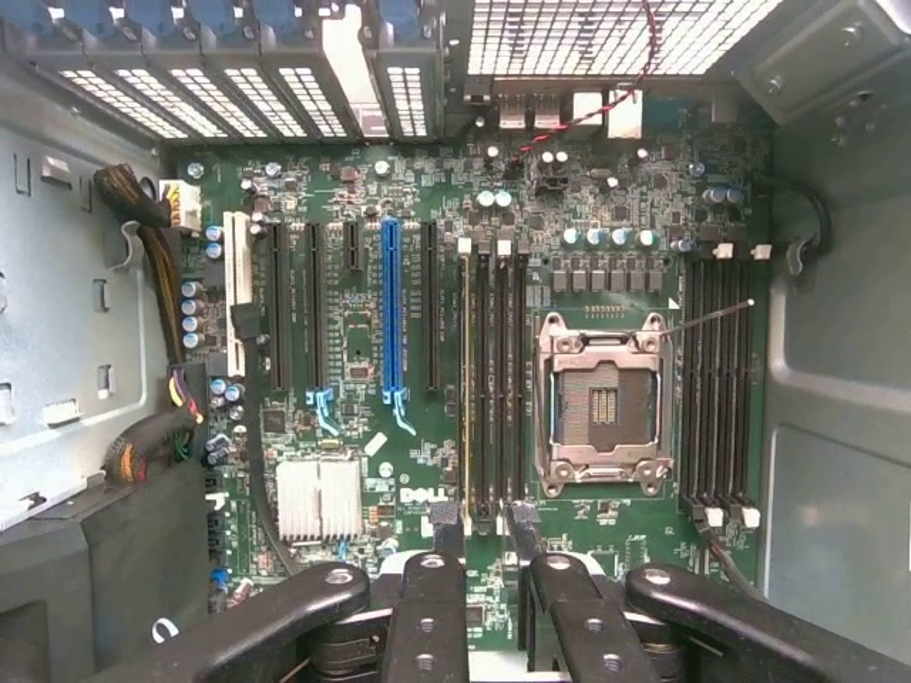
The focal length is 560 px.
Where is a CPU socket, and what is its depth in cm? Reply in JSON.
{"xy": [602, 380], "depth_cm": 31.0}
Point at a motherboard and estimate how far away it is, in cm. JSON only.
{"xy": [486, 313], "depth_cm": 30.7}
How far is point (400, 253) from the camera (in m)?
0.30
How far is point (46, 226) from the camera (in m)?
0.21
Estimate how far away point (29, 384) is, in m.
0.20
